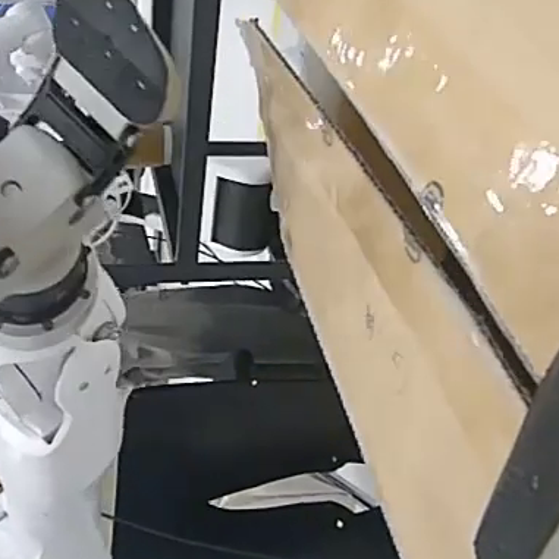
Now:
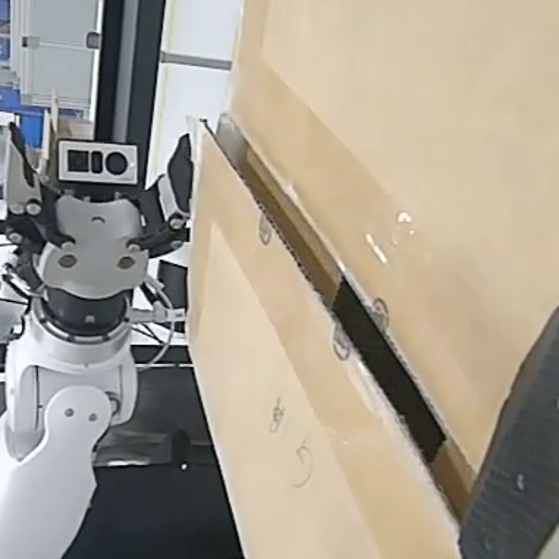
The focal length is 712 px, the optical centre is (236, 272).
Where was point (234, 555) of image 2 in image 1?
[315, 463]
